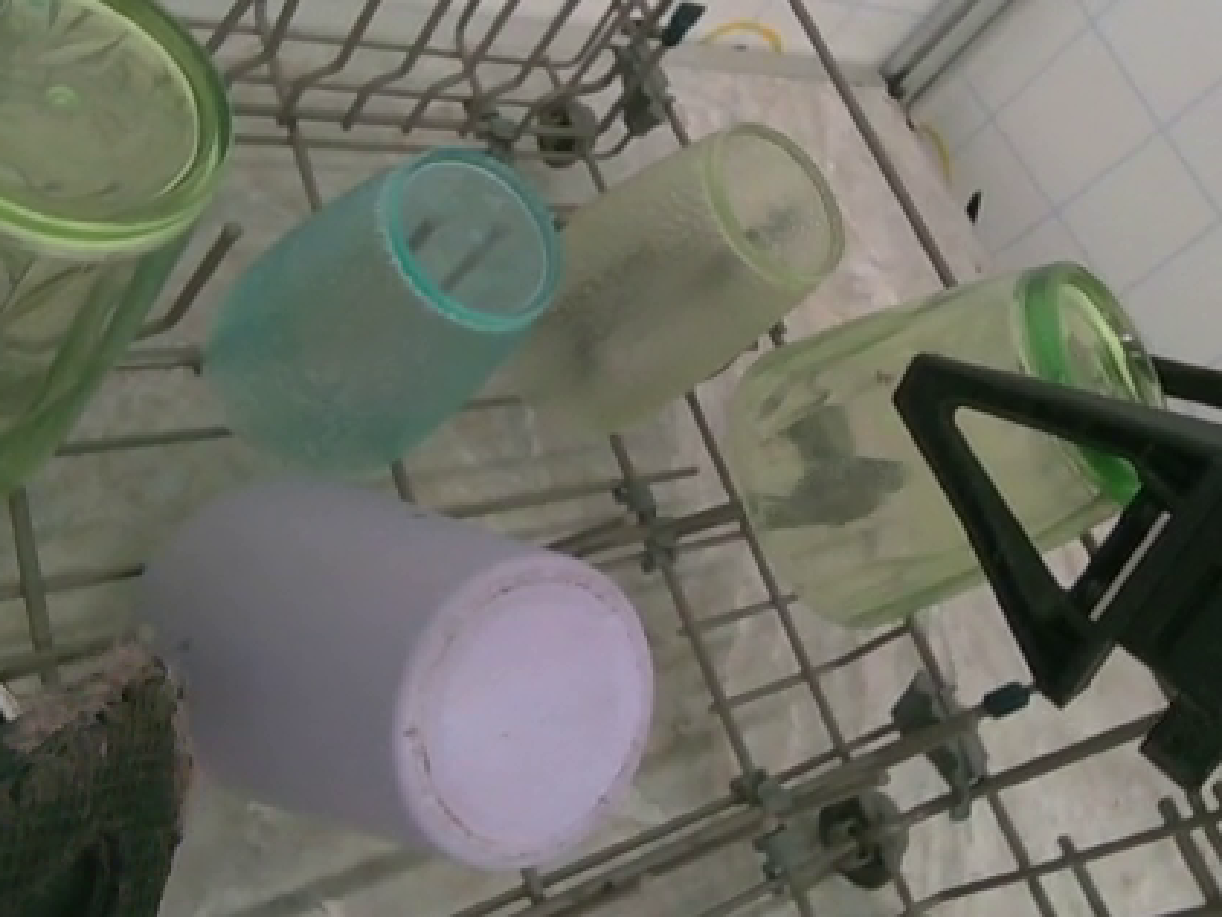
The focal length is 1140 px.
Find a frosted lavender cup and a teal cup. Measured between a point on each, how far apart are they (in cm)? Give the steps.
Frosted lavender cup: at (410, 671), depth ≈ 20.9 cm
Teal cup: at (384, 306), depth ≈ 29.0 cm
Gap in the image plane ≈ 7.4 cm
Depth gap = 29.0 − 20.9 = 8.1 cm
Straight-line distance = √(gap in the image plane² + depth gap²) = √(7.4² + 8.1²) = 11.0 cm
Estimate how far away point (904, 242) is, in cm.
70.1
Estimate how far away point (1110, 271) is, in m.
0.774
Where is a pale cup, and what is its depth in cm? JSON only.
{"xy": [689, 280], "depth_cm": 35.1}
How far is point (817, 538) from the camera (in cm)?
30.9
